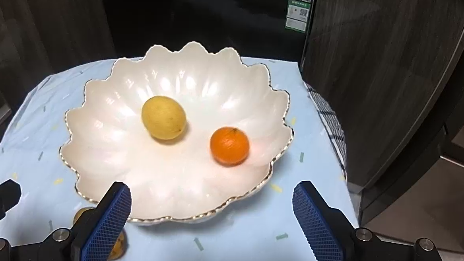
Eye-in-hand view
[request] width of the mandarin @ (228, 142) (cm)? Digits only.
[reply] 5
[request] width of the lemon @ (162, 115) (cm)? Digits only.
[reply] 6
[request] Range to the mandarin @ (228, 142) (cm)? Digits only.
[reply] 28
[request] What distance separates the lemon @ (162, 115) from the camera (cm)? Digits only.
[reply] 30
